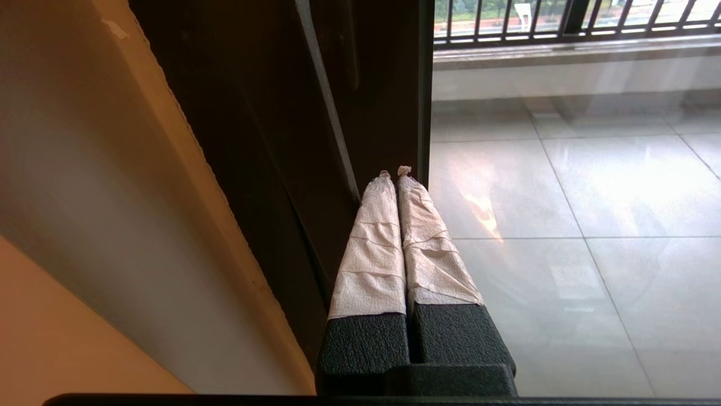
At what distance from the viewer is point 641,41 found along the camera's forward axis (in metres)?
1.613

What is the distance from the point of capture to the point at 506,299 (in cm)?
117.4

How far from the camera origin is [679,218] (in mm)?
1316

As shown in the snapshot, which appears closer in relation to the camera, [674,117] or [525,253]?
[525,253]

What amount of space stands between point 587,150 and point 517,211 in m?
0.502

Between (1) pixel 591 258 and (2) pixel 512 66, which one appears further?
(2) pixel 512 66

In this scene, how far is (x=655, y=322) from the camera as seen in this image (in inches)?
42.38

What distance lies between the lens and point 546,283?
1198 mm

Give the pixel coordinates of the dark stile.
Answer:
(372, 84)

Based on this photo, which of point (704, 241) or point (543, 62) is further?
point (543, 62)

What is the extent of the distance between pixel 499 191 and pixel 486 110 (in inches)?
21.21

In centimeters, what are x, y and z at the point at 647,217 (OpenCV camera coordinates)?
(105.6, 3.9, 133.5)

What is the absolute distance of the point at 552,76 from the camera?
5.476 ft

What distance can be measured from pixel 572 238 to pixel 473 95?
2.736ft

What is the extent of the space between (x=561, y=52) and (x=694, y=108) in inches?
27.57

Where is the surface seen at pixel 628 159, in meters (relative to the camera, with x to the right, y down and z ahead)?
(1.134, -0.203, 1.539)

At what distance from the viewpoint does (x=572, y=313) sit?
1.119 metres

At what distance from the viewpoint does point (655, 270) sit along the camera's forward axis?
46.96 inches
